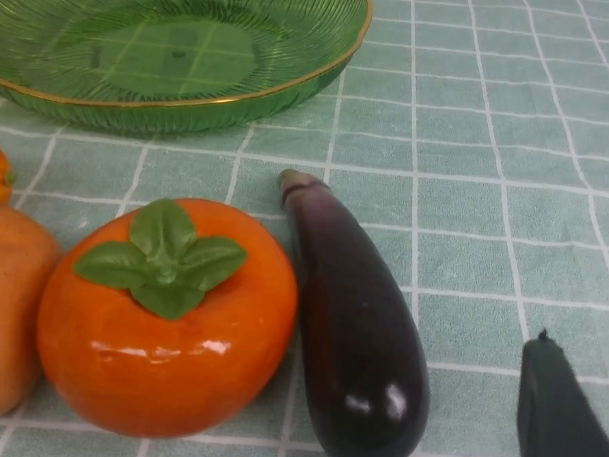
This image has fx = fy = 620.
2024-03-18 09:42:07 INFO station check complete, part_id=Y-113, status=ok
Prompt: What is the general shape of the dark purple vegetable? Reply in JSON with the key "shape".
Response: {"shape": "elongated"}

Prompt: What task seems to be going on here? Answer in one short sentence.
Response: A gripper seems to be about to pick up produce, perhaps to put it on the plate.

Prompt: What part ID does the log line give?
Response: Y-113

Prompt: closer one? the persimmon seen at (166, 320) / pixel (388, 99)
Response: the persimmon seen at (166, 320)

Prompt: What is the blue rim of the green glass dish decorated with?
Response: The rim is gold, not blue.

